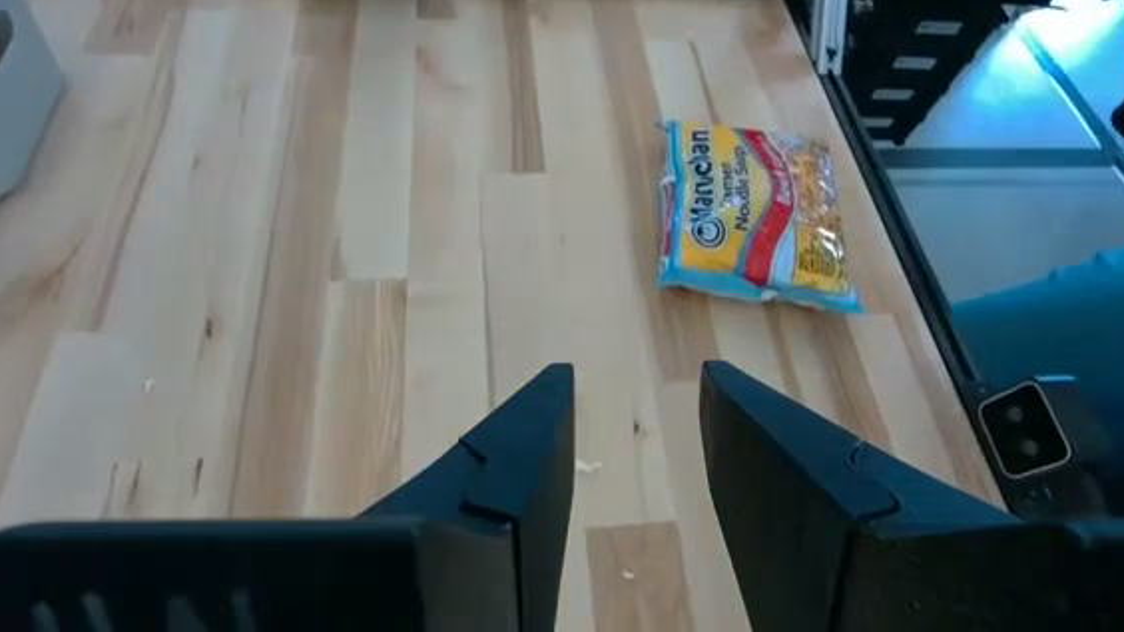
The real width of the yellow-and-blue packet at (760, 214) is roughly 11 cm.
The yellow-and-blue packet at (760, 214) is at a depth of 38 cm.
